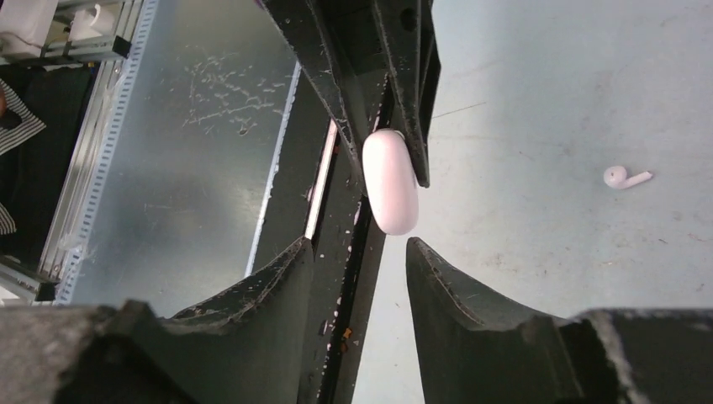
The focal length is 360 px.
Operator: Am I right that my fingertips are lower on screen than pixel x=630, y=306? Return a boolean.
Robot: false
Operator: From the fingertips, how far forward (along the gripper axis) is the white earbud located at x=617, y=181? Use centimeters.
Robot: 11 cm
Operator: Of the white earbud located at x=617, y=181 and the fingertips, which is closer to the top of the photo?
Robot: the white earbud located at x=617, y=181
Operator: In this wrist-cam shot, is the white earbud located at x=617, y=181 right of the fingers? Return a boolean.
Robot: true
